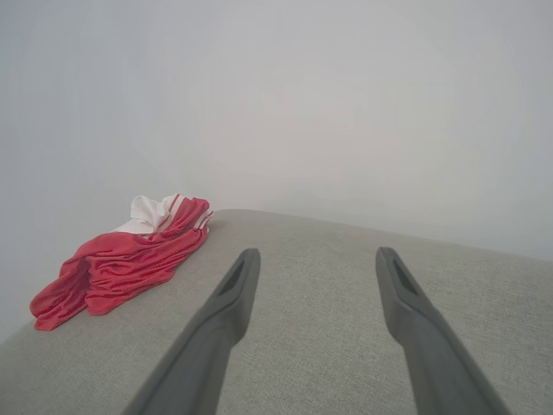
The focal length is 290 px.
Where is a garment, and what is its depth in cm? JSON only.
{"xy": [126, 261], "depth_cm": 40.8}
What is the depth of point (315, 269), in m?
0.39
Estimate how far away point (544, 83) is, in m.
0.39
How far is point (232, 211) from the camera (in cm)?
64.1
